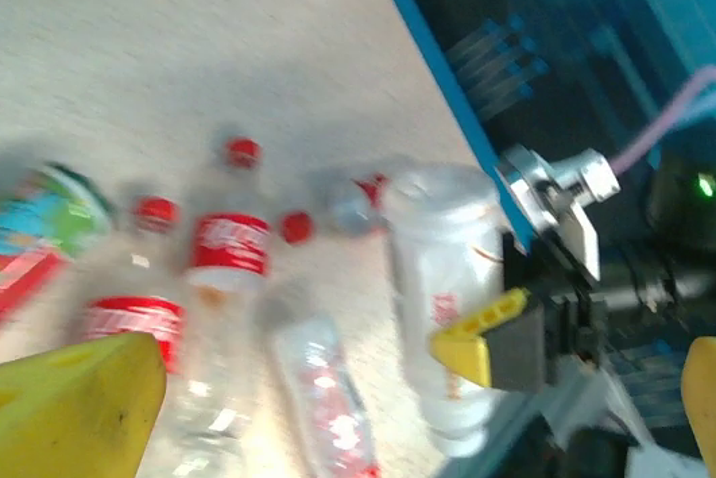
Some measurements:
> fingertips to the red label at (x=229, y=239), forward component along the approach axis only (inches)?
10.5 in
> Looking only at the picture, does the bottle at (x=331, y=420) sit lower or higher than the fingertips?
Lower
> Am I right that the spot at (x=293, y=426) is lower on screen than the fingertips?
Yes
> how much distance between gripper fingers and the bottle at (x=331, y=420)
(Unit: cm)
36.9 cm
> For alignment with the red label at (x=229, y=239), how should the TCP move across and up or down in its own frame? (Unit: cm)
Left by 14.9 cm; down by 15.9 cm
